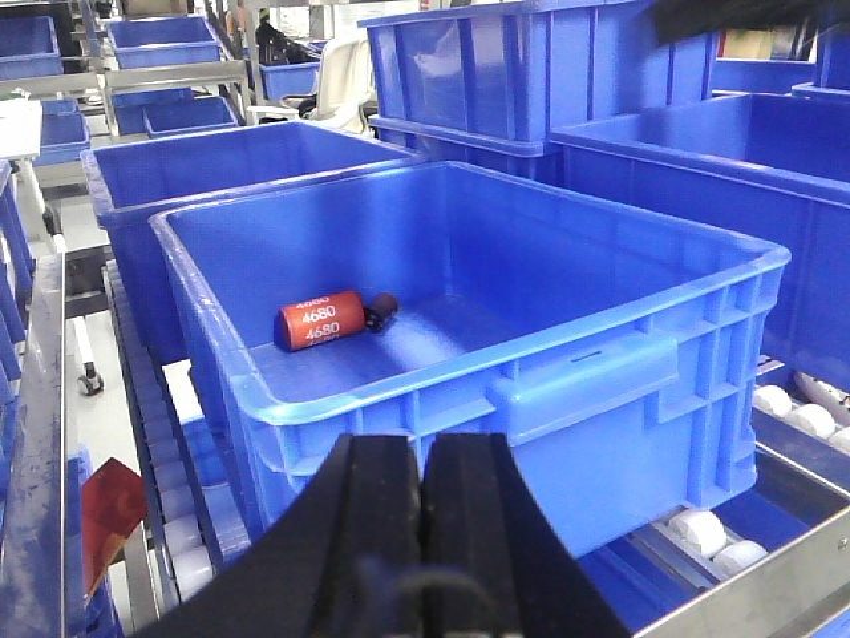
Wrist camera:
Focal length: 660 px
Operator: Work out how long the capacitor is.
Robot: That's around 12.8cm.
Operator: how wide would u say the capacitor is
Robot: Best guess: 4.6cm.
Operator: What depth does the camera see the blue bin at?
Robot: Somewhere near 33.4cm.
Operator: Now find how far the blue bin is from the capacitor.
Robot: About 37.5cm apart.
